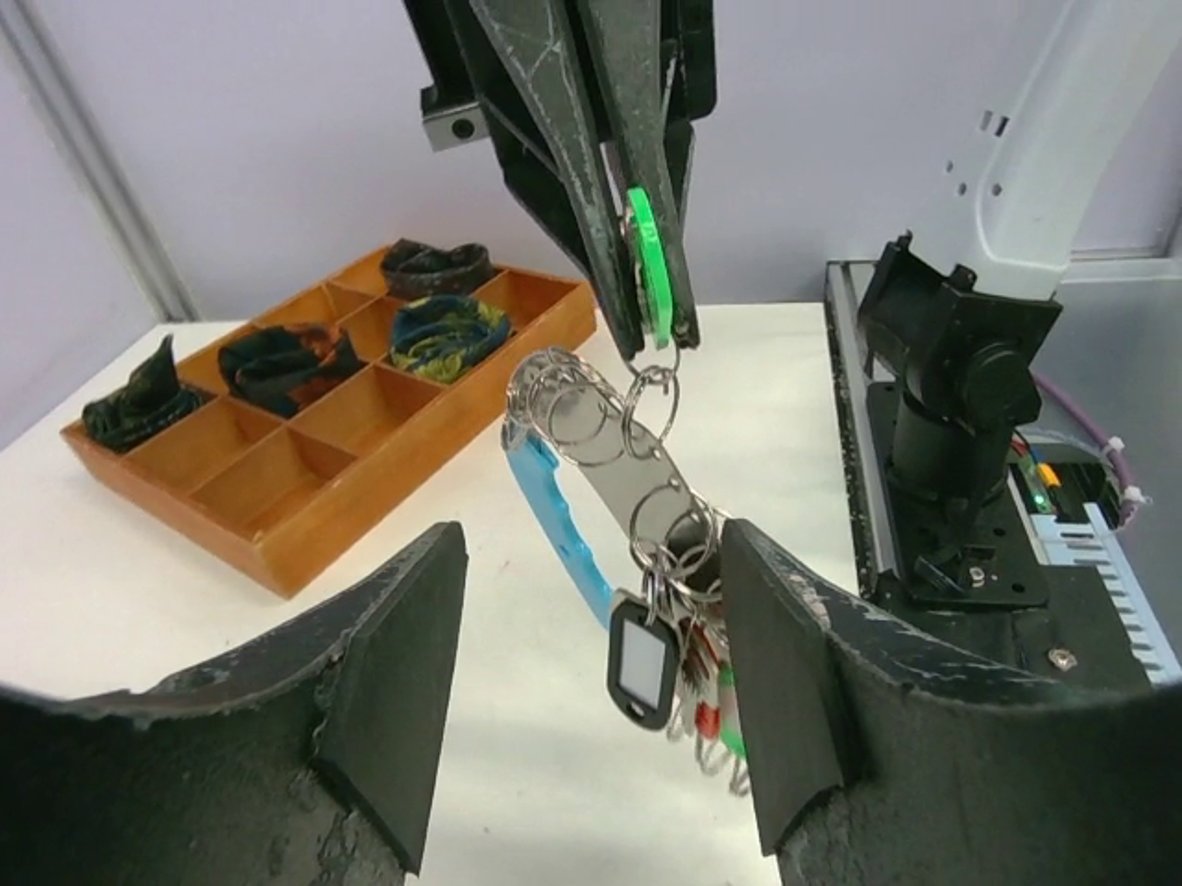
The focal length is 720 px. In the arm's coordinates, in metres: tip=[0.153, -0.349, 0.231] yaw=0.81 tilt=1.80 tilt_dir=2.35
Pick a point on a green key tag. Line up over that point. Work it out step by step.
Green key tag: at (658, 294)
Where the gripper would land: (636, 725)
Error right in the image ≈ 0.020 m
Error up in the image ≈ 0.007 m
Image right, in the arm's axes = (cos(yaw), sin(yaw)) = (cos(0.81), sin(0.81)) = (0.689, 0.724)
Image up, in the arm's axes = (-sin(yaw), cos(yaw)) = (-0.724, 0.689)
Move = error right × image right + error up × image up = 0.020 × (0.689, 0.724) + 0.007 × (-0.724, 0.689) = (0.009, 0.019) m
Target = tip + move = (0.153, -0.349) + (0.009, 0.019) = (0.162, -0.330) m
Distance to move = √(0.009² + 0.019²) = 0.021 m
Already lined up (within 0.02 m)? 0.021 ≥ 0.02, so no
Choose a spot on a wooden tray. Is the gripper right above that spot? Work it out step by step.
Wooden tray: at (272, 493)
Where the gripper would land: (636, 725)
Error right in the image ≈ -0.265 m
Error up in the image ≈ 0.278 m
Image right, in the arm's axes = (cos(yaw), sin(yaw)) = (cos(0.81), sin(0.81)) = (0.689, 0.724)
Image up, in the arm's axes = (-sin(yaw), cos(yaw)) = (-0.724, 0.689)
Move = error right × image right + error up × image up = -0.265 × (0.689, 0.724) + 0.278 × (-0.724, 0.689) = (-0.384, 0.000) m
Target = tip + move = (0.153, -0.349) + (-0.384, 0.000) = (-0.231, -0.349) m
Distance to move = √((-0.384)² + 0.000²) = 0.384 m
Lined up (within 0.02 m)? 0.384 ≥ 0.02, so no
